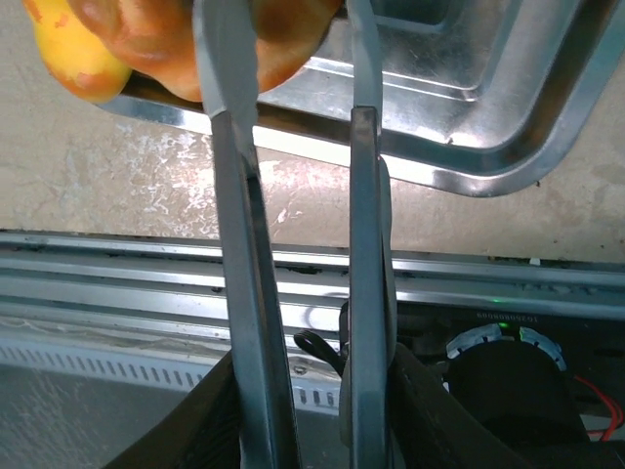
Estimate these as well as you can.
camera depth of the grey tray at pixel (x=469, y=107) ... 0.177 metres
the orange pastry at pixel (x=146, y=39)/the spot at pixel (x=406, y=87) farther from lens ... the spot at pixel (x=406, y=87)
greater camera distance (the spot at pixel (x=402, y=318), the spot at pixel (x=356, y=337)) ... the spot at pixel (x=402, y=318)
